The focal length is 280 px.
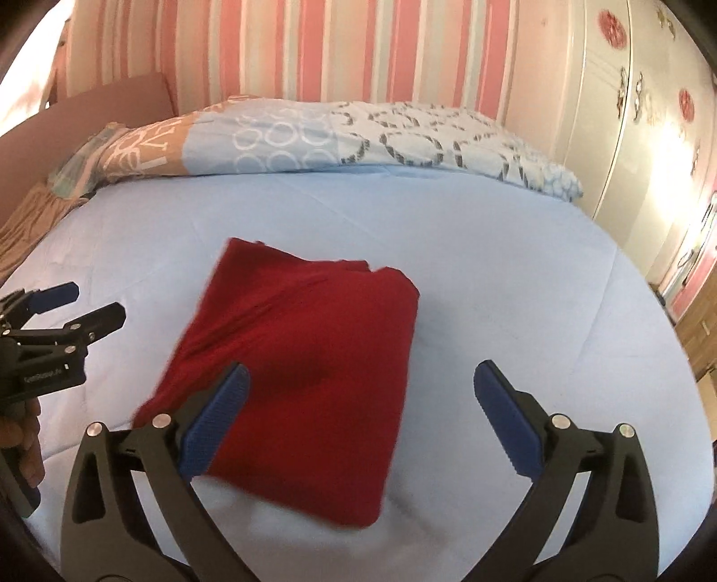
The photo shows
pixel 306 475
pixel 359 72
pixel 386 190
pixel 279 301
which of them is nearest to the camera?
pixel 306 475

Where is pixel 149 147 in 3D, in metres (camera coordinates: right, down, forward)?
(-0.712, -0.474, 0.652)

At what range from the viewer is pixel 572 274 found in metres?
0.397

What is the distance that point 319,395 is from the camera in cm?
17.3

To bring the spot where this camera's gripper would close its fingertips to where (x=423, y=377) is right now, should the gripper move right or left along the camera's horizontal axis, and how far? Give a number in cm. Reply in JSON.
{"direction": "right", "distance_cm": 6.2}

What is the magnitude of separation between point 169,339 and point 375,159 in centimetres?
60.9

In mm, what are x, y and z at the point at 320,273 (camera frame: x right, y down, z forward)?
(-39, -13, 279)

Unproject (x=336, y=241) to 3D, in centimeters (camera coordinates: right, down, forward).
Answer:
(-3.6, -7.2, 43.7)

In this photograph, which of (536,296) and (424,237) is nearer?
(536,296)

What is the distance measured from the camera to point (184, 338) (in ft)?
0.668

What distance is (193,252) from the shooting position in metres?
0.400

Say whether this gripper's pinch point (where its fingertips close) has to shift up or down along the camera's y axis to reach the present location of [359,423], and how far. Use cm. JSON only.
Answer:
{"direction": "down", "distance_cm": 4.9}

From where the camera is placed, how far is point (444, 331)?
0.990 feet

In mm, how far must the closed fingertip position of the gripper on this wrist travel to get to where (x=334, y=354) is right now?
65

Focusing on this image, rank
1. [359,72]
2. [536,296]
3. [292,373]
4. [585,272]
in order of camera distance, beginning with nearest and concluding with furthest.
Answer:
[292,373] < [536,296] < [585,272] < [359,72]

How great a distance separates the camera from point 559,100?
2.440 feet

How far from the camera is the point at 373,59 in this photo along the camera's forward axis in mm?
1159

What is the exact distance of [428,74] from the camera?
1187mm

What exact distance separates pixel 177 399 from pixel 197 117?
0.964m

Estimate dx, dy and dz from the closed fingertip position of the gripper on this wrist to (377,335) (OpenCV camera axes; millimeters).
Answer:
(13, 0, 76)

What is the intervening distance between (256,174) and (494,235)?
0.619 meters

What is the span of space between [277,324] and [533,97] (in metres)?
1.529

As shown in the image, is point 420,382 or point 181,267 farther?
point 181,267

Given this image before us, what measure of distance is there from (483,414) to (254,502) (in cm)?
21.5

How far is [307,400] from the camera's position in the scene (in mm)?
172

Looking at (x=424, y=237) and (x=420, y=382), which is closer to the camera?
(x=420, y=382)

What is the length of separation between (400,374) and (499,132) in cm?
100.8
